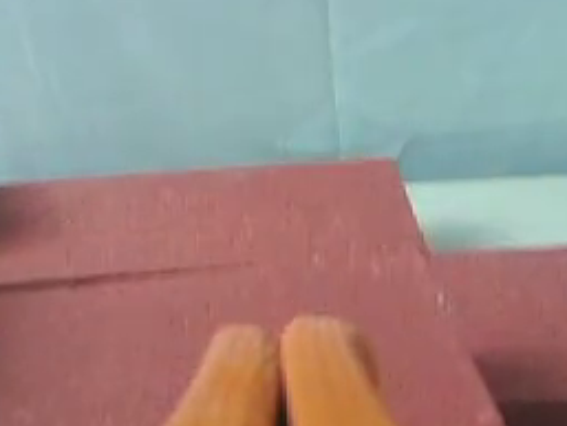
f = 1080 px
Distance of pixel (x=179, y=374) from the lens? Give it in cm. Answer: 35.9 centimeters
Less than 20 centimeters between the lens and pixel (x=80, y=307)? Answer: No
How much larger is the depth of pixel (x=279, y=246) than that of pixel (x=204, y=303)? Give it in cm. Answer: 14.8 centimeters
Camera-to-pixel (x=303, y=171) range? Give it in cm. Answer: 62.5 centimeters
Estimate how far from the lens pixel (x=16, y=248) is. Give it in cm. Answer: 55.6 centimeters
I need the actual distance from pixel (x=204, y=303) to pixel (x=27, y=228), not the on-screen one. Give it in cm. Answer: 20.8 centimeters
